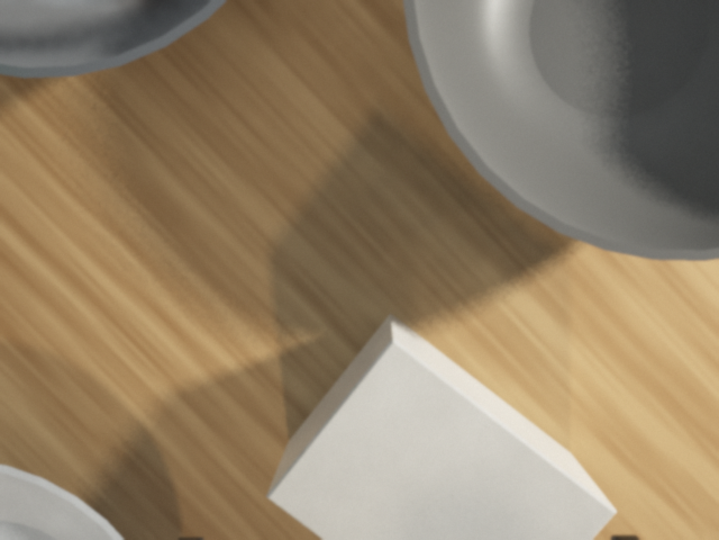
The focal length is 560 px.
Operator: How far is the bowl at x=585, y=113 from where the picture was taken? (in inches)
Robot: 7.8
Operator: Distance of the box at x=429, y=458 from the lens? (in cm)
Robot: 17.2
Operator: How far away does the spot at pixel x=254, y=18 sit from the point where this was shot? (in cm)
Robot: 20.4
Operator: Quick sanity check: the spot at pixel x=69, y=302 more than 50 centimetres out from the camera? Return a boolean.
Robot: False
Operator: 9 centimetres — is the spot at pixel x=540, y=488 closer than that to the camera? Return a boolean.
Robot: False
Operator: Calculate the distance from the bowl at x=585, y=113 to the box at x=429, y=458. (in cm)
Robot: 13.2
